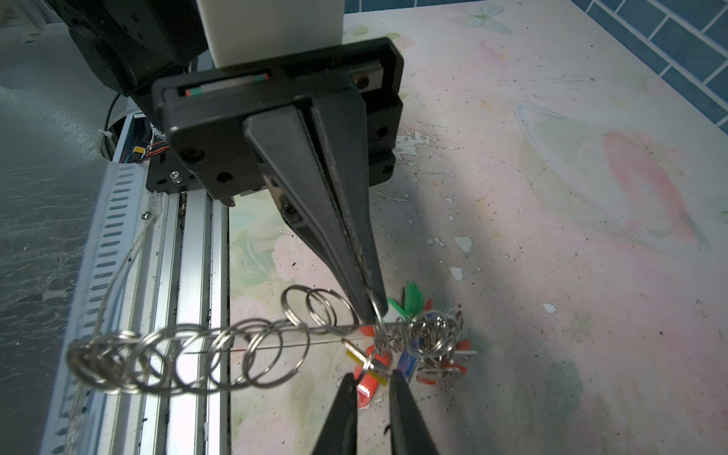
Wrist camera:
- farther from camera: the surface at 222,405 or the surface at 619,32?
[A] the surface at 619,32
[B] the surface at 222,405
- [A]
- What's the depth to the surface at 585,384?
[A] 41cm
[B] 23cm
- [B]
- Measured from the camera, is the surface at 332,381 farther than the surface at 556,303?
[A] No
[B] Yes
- [A]
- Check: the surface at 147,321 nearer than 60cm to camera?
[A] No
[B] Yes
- [B]
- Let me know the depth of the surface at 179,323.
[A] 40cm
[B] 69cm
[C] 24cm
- [C]
